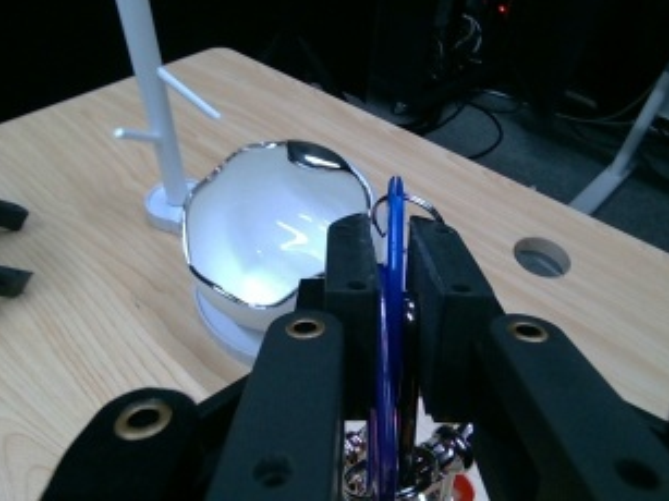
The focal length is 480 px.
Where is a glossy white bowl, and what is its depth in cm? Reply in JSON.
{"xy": [262, 208], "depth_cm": 37.2}
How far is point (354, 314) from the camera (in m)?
0.079
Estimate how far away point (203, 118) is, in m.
0.555
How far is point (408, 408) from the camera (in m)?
0.093
